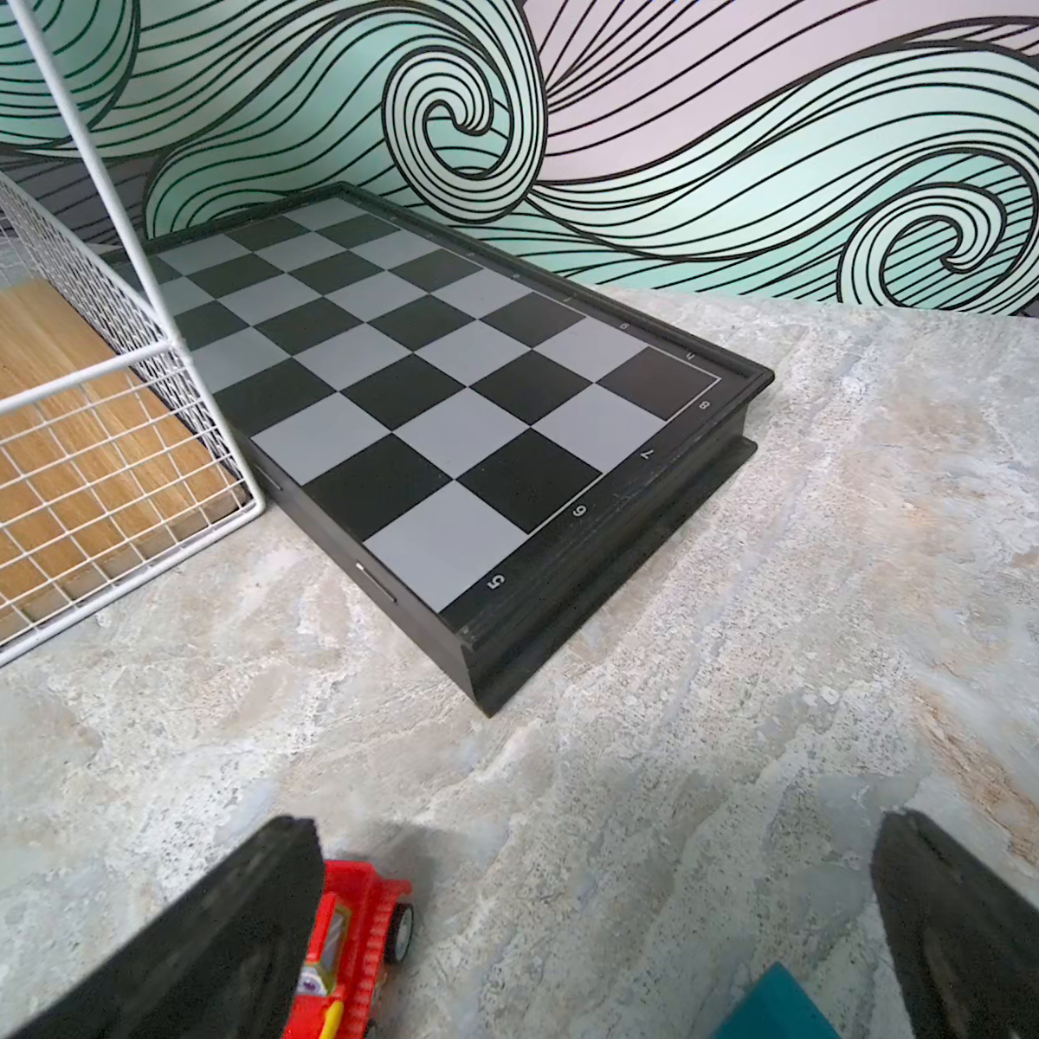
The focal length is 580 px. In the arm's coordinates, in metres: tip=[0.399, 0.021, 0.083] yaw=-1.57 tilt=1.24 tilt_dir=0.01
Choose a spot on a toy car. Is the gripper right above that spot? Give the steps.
Toy car: at (365, 918)
Spot straight below the gripper: (581, 959)
Gap right in the picture ≈ -0.055 m
Gap up in the picture ≈ 0.005 m
Picture right, in the arm's axes = (cos(yaw), sin(yaw)) = (cos(-1.57), sin(-1.57)) = (0.001, -1.000)
Picture up, in the arm's axes = (-sin(yaw), cos(yaw)) = (1.000, 0.001)
Move = gap right · picture right + gap up · picture up = -0.055 · (0.001, -1.000) + 0.005 · (1.000, 0.001) = (0.005, 0.055) m
New position = tip + move = (0.399, 0.021) + (0.005, 0.055) = (0.404, 0.076) m
Distance to move = √(0.005² + 0.055²) = 0.055 m
Lined up (within 0.02 m)? 0.055 ≥ 0.02, so no
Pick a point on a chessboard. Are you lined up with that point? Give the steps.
Chessboard: at (487, 430)
Spot straight below the gripper: (581, 959)
Gap right in the picture ≈ -0.042 m
Gap up in the picture ≈ 0.168 m
Picture right, in the arm's axes = (cos(yaw), sin(yaw)) = (cos(-1.57), sin(-1.57)) = (0.001, -1.000)
Picture up, in the arm's axes = (-sin(yaw), cos(yaw)) = (1.000, 0.001)
Move = gap right · picture right + gap up · picture up = -0.042 · (0.001, -1.000) + 0.168 · (1.000, 0.001) = (0.168, 0.042) m
New position = tip + move = (0.399, 0.021) + (0.168, 0.042) = (0.567, 0.063) m
Distance to move = √(0.168² + 0.042²) = 0.173 m
Lined up (within 0.02 m)? 0.173 ≥ 0.02, so no
